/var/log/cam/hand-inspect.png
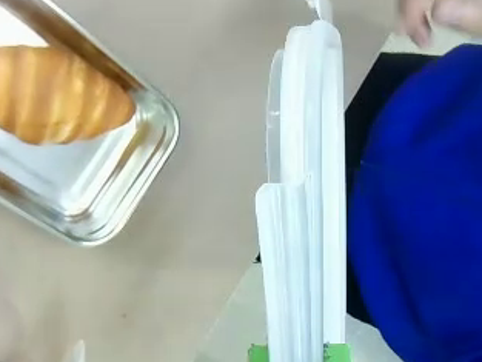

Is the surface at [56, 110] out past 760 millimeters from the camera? no
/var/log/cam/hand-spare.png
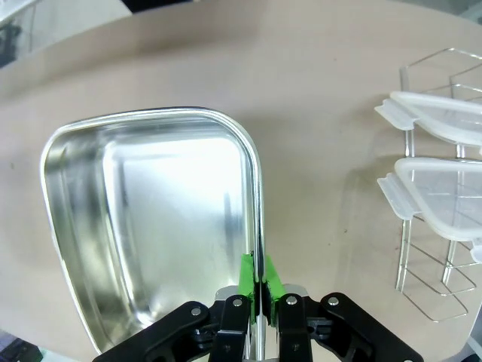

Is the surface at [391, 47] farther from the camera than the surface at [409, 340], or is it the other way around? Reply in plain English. Checking the surface at [391, 47] against the surface at [409, 340], the farther from the camera turns out to be the surface at [409, 340].
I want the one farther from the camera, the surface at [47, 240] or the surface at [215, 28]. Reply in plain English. Between the surface at [47, 240] and the surface at [215, 28], the object deeper in the scene is the surface at [47, 240].
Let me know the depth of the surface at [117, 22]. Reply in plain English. In this image, the depth of the surface at [117, 22] is roughly 317 millimeters.
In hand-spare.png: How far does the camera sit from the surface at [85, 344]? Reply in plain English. The camera sees the surface at [85, 344] at a depth of 456 millimeters.
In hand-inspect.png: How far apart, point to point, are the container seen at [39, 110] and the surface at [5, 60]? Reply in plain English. The container seen at [39, 110] and the surface at [5, 60] sit about 39 millimeters from each other.
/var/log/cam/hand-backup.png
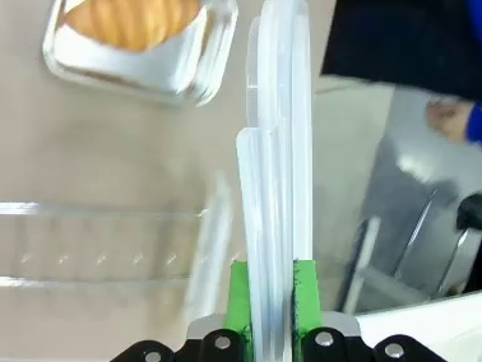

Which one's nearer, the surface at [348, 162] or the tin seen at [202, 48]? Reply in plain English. Between the tin seen at [202, 48] and the surface at [348, 162], the nearer to the camera turns out to be the tin seen at [202, 48].
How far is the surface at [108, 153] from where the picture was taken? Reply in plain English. In camera coordinates, the surface at [108, 153] has a depth of 483 millimeters.
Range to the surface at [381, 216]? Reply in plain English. The camera sees the surface at [381, 216] at a depth of 1822 millimeters.
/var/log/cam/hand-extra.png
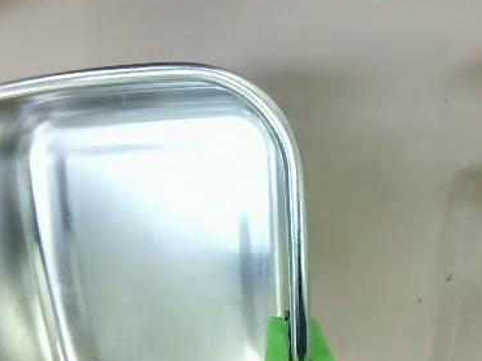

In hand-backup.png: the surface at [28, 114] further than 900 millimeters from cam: no
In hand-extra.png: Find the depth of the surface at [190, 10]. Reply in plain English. The scene depth at the surface at [190, 10] is 308 millimeters.
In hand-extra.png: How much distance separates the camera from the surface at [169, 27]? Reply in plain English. The surface at [169, 27] sits 314 millimeters from the camera.
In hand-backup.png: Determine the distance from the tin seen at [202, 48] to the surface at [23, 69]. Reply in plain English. The segment joining the tin seen at [202, 48] and the surface at [23, 69] has a length of 193 millimeters.
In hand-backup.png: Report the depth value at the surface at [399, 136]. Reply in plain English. The surface at [399, 136] has a depth from the camera of 1752 millimeters.
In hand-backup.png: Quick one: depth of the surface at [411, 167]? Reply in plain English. The range from the camera to the surface at [411, 167] is 1816 millimeters.
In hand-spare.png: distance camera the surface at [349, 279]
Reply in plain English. The surface at [349, 279] appears at a camera distance of 312 millimeters.
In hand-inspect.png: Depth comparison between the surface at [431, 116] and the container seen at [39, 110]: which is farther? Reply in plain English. Measured from the camera, the farther of the surface at [431, 116] and the container seen at [39, 110] is the surface at [431, 116].
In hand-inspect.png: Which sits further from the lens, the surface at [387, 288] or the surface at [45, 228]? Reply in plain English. Between the surface at [387, 288] and the surface at [45, 228], the one that lies farther from the camera is the surface at [387, 288].
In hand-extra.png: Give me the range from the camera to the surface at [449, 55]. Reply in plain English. The distance between the camera and the surface at [449, 55] comes out to 269 millimeters.
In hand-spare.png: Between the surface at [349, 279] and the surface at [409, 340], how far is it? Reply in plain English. distance from the surface at [409, 340] to the surface at [349, 279] is roughly 160 millimeters
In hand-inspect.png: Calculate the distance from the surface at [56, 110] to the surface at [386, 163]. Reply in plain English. The distance from the surface at [56, 110] to the surface at [386, 163] is 311 millimeters.
